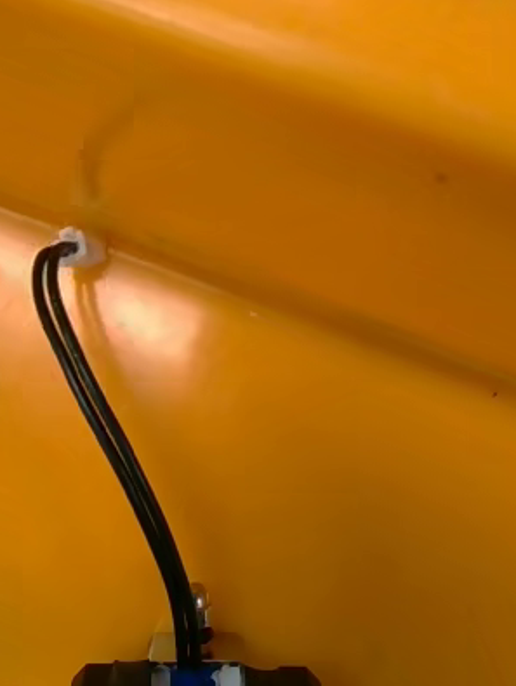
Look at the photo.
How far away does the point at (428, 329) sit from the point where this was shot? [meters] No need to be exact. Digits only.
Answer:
0.10
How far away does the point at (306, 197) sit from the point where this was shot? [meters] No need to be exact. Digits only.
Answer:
0.07
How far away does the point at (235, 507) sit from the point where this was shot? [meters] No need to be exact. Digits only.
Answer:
0.12
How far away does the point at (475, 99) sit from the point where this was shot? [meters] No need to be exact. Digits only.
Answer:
0.06
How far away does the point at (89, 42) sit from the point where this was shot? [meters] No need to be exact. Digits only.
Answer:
0.06
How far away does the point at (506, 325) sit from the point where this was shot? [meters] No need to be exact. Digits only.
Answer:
0.09
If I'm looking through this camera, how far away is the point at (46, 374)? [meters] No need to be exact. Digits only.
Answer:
0.12
